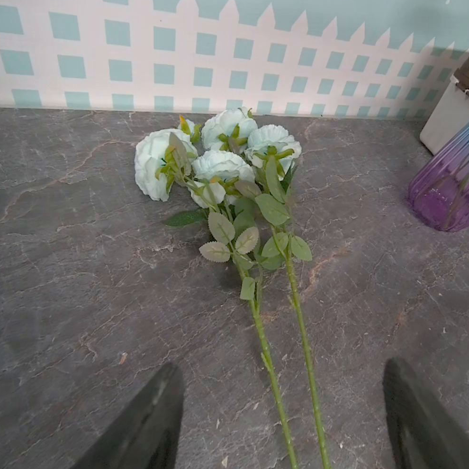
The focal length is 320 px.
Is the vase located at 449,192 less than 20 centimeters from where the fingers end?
No
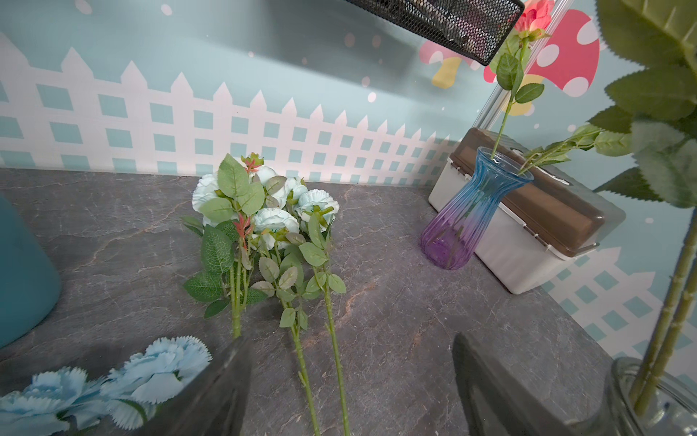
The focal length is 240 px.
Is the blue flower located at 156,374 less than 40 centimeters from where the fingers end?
Yes
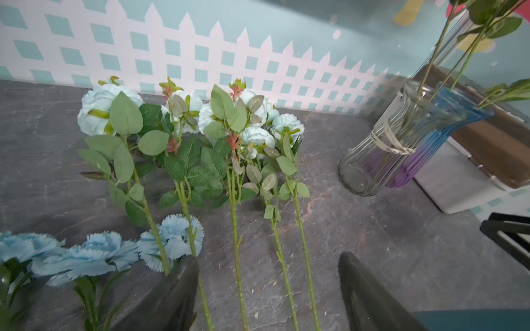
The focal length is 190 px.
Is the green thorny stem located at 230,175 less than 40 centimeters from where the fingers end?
Yes
